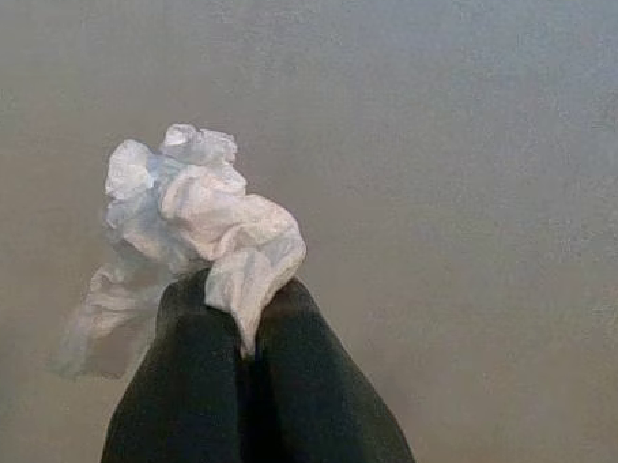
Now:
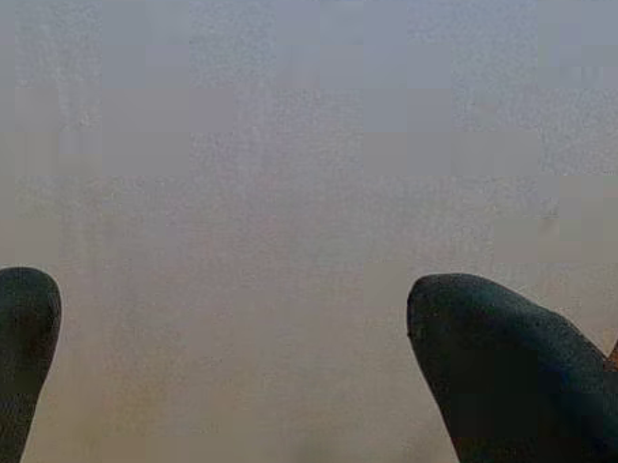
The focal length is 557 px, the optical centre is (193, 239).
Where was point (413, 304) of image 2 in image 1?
on the gripper
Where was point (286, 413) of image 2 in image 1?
[403, 306]
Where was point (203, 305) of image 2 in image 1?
[355, 168]
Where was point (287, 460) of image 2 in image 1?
[389, 357]
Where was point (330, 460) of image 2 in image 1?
[431, 368]
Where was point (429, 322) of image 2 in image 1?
on the gripper
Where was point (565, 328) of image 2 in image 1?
on the gripper
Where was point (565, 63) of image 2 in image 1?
out of view
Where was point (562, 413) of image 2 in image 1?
on the gripper
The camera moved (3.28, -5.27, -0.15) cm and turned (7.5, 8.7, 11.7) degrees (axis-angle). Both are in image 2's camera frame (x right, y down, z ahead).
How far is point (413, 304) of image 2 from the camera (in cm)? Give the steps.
Same point in image 1: it moves with the camera, so can't triangulate
Estimated depth ≈ 10.2 cm
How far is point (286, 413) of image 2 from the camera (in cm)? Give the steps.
Same point in image 1: (403, 306)
Lens distortion: small
Without the rotation = (403, 306) rotated by (-7.5, -8.7, -11.7) degrees = (331, 341)
Parallax in y = 341 - 413 = -72 px
Pixels from centre = 341 - 239 = 102 px
Depth = (focal length · move down - pixels from centre · move ahead) / parallax = (557 · (-5.27) - 102 · (-0.15)) / (-72) = (-2935.39 - (-15.3)) / (-72) = -2920.09 / (-72) = 40.6 cm
